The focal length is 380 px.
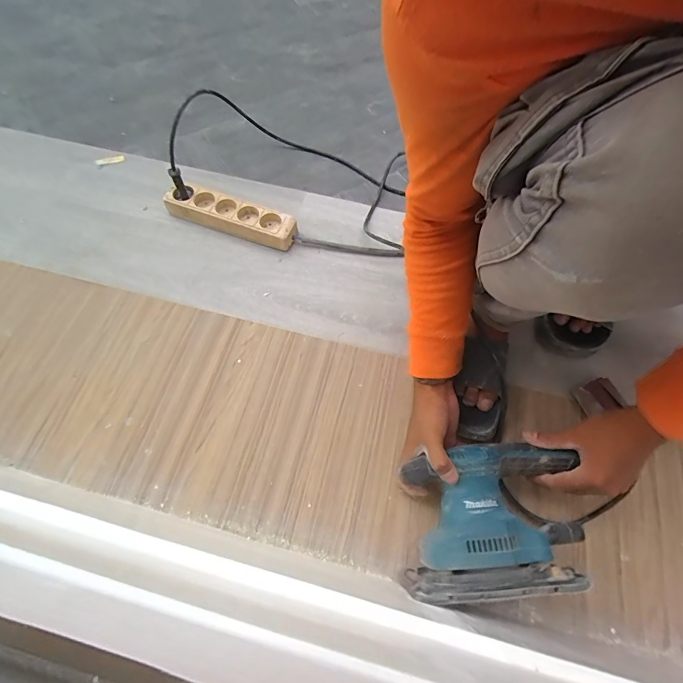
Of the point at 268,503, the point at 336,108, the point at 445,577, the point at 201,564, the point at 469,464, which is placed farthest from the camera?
the point at 336,108

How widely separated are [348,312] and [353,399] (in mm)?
151

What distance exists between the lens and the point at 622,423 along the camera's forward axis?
0.430 metres

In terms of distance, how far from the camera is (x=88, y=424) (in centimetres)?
54.3

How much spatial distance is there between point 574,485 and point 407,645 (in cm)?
27.5

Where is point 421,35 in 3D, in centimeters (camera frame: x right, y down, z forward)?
(4.5, -17.2, 21.1)

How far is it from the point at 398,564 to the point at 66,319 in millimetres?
624

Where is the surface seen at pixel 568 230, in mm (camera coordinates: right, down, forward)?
(120, -59, 199)

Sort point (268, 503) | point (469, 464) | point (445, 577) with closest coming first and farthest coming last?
1. point (445, 577)
2. point (469, 464)
3. point (268, 503)

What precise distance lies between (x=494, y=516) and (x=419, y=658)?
6.97 inches

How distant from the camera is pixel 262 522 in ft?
1.618

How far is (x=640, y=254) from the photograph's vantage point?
0.599 feet

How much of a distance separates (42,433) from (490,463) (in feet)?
1.996

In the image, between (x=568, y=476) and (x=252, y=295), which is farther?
(x=252, y=295)

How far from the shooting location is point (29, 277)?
0.643 m

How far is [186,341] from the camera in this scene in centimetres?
60.1

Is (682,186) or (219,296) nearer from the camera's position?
(682,186)

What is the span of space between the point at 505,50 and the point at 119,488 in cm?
60.9

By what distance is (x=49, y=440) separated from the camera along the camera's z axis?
0.530 metres

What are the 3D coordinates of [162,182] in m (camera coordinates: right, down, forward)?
(-0.354, -0.316, 0.744)

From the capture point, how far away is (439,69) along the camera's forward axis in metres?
0.222

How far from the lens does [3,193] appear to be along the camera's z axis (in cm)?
72.8

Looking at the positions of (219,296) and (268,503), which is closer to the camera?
(268,503)
